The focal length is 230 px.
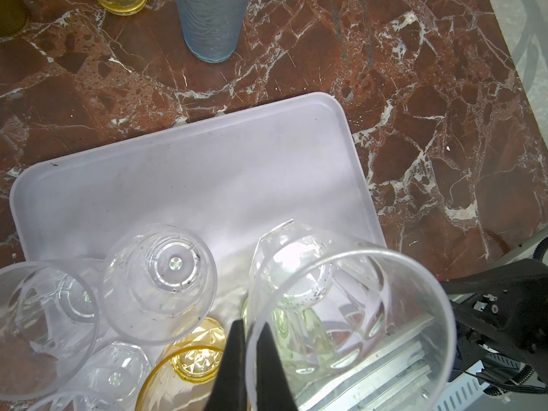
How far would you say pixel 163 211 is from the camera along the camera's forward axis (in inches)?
9.91

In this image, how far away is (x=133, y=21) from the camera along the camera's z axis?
0.26 metres

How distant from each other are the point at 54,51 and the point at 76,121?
76mm

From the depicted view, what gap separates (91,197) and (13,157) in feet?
0.28

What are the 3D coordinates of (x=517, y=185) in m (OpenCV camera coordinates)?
(0.392, -0.031, 0.407)

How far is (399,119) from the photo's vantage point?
1.161ft

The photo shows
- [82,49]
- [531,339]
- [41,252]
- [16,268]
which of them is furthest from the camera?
[82,49]

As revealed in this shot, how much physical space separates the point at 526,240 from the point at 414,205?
0.706 ft

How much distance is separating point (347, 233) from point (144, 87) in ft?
0.99

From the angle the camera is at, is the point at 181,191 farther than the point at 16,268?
Yes

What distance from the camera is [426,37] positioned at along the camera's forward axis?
38.0 centimetres

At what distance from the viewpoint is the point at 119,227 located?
23.8 cm

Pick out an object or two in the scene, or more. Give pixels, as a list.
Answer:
- short clear faceted glass (338, 302)

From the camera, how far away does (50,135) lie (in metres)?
0.23

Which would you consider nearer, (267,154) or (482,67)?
(267,154)

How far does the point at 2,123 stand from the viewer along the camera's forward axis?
21.7cm

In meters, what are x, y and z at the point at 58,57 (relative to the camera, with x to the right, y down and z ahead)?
(-0.238, -0.152, 0.236)

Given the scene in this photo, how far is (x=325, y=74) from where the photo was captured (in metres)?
0.33
